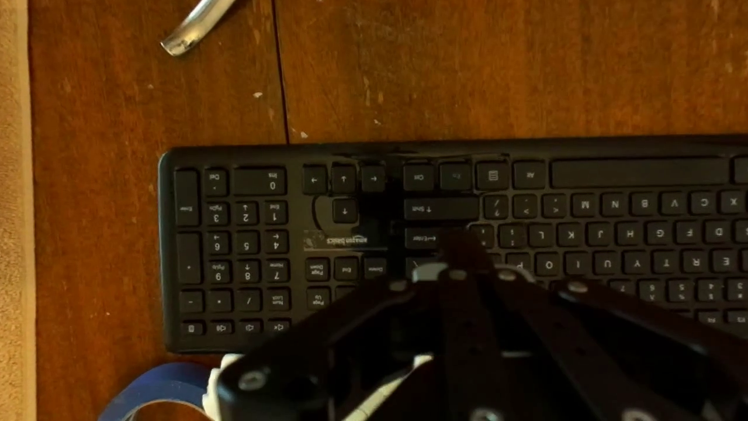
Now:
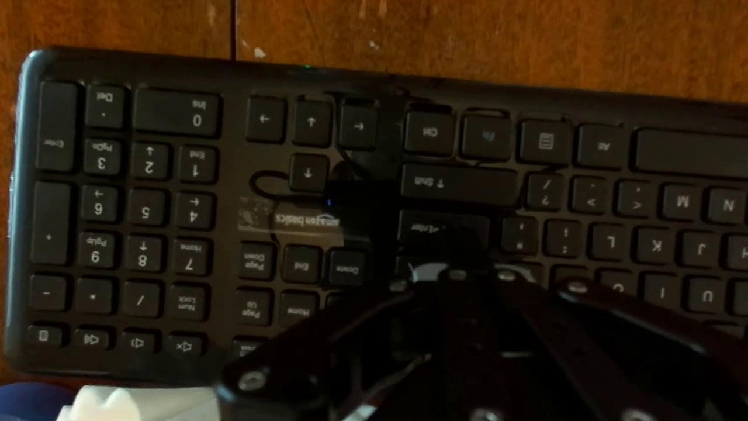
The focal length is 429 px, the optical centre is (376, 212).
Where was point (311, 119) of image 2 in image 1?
[343, 177]
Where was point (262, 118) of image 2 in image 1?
[312, 180]
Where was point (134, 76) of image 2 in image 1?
[229, 161]
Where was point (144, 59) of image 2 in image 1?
[234, 150]
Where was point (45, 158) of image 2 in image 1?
[181, 218]
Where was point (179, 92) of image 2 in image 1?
[259, 168]
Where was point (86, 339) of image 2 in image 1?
[218, 328]
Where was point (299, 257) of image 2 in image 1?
[344, 264]
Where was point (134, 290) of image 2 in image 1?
[243, 295]
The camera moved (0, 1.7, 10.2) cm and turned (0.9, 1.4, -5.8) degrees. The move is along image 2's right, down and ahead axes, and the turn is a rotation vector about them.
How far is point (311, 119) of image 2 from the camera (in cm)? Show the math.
Same point in image 1: (343, 177)
Lens distortion: small
With the camera's turn undone = (343, 177) rotated by (-0.9, -1.4, 5.8) degrees = (336, 180)
Shift in y = 180 - 119 = 61 px
Pixels from centre = 180 - 212 = -32 px
Depth = (focal length · move down - pixels from centre · move ahead) / shift = (429 · 1.7 - (-32) · 10.2) / 61 = (729.3 - (-326.4)) / 61 = 1055.7 / 61 = 17.3 cm
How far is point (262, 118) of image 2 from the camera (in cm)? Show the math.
Same point in image 1: (312, 180)
Lens distortion: small
With the camera's turn undone = (312, 180) rotated by (-0.9, -1.4, 5.8) degrees = (305, 180)
Shift in y = 180 - 118 = 62 px
Pixels from centre = 180 - 212 = -32 px
Depth = (focal length · move down - pixels from centre · move ahead) / shift = (429 · 1.7 - (-32) · 10.2) / 62 = (729.3 - (-326.4)) / 62 = 1055.7 / 62 = 17.0 cm
